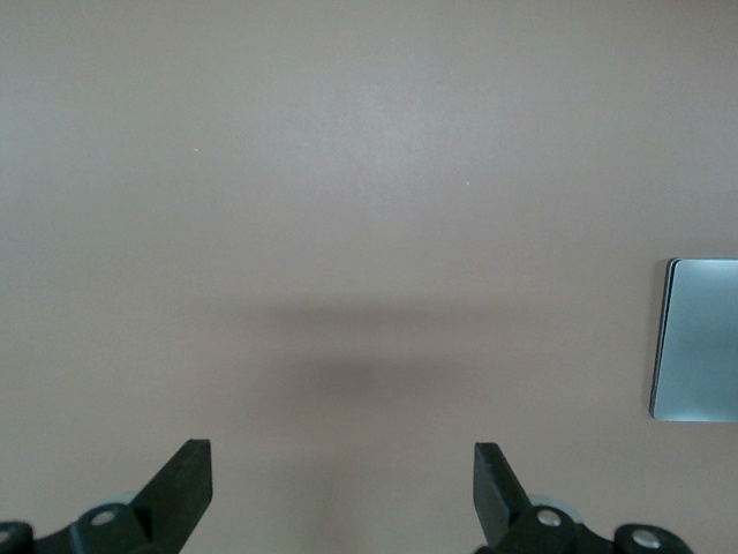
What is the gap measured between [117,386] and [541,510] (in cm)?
61.9

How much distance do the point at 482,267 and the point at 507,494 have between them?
0.453 m

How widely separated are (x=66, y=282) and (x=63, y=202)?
101mm

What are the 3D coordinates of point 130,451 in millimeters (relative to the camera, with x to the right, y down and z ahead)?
(-329, 231, 603)

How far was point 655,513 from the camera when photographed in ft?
1.958

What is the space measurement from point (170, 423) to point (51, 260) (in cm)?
25.8

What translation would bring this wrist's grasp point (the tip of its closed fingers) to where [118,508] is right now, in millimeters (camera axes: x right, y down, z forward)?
(-51, -7, -57)

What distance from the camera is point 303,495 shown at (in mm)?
607

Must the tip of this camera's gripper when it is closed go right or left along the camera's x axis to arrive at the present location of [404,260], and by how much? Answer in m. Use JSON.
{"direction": "right", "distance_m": 0.049}

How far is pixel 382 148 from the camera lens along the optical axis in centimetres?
53.2

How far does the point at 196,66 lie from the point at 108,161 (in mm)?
158

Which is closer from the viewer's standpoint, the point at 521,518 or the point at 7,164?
the point at 521,518

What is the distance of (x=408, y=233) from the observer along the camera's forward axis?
1.795ft

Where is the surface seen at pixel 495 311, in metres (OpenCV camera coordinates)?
(0.154, 0.036, 0.560)

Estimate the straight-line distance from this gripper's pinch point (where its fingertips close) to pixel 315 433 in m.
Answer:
0.454

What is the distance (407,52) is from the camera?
51.3 cm

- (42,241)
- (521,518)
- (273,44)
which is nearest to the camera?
(521,518)

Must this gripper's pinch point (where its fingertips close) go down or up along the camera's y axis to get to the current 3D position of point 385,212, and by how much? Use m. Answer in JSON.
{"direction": "up", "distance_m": 0.146}

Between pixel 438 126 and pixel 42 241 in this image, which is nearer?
pixel 438 126

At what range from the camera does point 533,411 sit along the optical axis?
57.9 cm

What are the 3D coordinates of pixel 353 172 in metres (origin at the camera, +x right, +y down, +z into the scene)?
(-0.023, -0.132, 0.537)

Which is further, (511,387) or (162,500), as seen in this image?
(511,387)

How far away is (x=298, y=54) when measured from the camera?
517 mm

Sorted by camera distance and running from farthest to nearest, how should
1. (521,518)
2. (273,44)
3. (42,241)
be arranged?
(42,241) > (273,44) > (521,518)

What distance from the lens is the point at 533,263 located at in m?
0.549

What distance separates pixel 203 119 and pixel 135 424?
16.06 inches

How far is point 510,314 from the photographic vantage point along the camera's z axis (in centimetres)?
56.0
